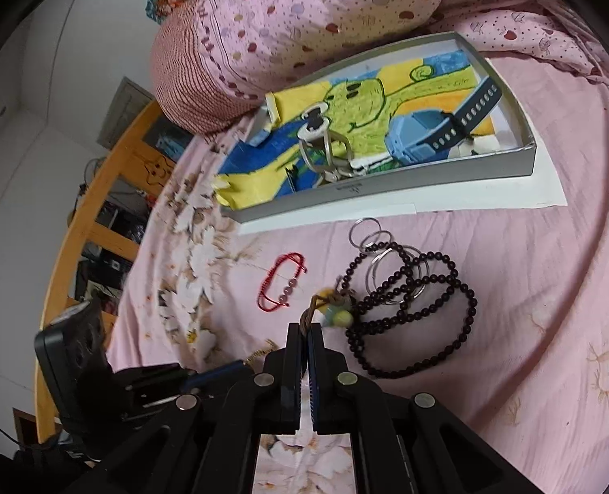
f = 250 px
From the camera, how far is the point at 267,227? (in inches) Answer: Around 11.5 in.
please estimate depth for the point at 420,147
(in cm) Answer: About 15.8 cm from the camera.
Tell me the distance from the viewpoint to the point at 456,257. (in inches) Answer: It's 6.0 in away.
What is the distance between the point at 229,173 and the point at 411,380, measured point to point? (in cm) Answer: The distance is about 32.7 cm.
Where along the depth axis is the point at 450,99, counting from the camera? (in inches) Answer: Somewhere near 8.0 in.
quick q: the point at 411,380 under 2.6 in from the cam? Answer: No.
